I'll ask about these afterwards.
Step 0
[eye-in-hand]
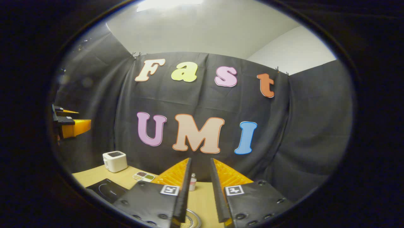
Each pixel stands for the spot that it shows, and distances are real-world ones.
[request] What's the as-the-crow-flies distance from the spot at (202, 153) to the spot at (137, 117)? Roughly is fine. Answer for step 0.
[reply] From the spot at (202, 153) to the spot at (137, 117) it is 0.59 meters.
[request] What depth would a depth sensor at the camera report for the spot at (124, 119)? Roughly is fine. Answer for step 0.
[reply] The spot at (124, 119) appears at a camera distance of 0.66 meters.
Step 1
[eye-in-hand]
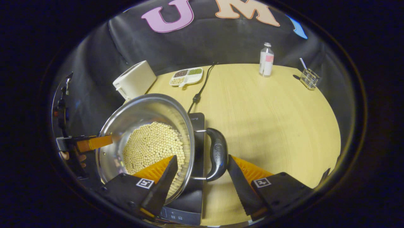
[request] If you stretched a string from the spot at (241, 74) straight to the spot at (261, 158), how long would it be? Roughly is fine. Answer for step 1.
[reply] Taking depth into account, the spot at (241, 74) and the spot at (261, 158) are 0.40 meters apart.
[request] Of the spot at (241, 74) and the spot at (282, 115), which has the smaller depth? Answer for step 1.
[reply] Checking the spot at (241, 74) against the spot at (282, 115), the one with less depth is the spot at (282, 115).
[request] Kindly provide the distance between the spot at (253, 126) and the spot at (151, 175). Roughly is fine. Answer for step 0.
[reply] From the spot at (253, 126) to the spot at (151, 175) it is 0.99 meters.
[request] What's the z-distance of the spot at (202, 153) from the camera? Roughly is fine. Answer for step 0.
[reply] The scene depth at the spot at (202, 153) is 0.74 meters.
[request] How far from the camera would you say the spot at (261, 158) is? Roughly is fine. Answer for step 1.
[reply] The spot at (261, 158) has a depth from the camera of 0.19 meters.
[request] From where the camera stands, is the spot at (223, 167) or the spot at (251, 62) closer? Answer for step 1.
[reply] For the spot at (223, 167) versus the spot at (251, 62), closer to the camera is the spot at (223, 167).
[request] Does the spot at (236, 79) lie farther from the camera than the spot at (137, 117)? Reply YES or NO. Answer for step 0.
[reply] YES
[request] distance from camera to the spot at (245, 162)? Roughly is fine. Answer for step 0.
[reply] The spot at (245, 162) sits 0.73 meters from the camera.
